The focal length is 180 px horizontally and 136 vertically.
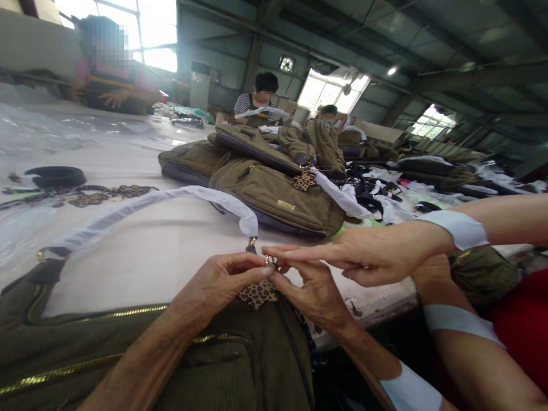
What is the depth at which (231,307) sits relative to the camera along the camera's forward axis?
220mm

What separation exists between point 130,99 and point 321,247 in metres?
1.688

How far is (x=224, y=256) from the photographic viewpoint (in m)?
0.213

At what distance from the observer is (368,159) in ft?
4.682

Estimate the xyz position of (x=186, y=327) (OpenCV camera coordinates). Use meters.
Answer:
(-0.079, 0.143, 0.155)

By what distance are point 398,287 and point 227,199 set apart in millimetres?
405

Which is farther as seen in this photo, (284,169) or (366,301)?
(284,169)

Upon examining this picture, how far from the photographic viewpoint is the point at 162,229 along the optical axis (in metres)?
0.350

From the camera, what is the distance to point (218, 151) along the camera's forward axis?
50.7 centimetres

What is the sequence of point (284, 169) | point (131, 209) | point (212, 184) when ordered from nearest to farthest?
point (131, 209) → point (212, 184) → point (284, 169)

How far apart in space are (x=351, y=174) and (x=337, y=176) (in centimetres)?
36.8

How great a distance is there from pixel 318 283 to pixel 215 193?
247mm

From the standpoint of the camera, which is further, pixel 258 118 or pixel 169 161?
pixel 258 118

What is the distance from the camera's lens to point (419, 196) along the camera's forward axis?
0.906 metres

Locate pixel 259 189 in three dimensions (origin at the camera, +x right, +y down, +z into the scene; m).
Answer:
(-0.032, -0.044, 0.376)

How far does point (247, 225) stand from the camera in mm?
319

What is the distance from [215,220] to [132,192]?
0.740ft

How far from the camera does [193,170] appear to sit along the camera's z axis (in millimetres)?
453

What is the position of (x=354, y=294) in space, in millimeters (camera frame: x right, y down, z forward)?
(145, 214, 336)

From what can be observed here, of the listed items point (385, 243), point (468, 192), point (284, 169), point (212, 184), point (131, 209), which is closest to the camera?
point (385, 243)

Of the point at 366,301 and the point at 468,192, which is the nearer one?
the point at 366,301

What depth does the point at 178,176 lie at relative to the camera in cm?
45.3

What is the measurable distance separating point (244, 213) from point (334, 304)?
0.211 metres
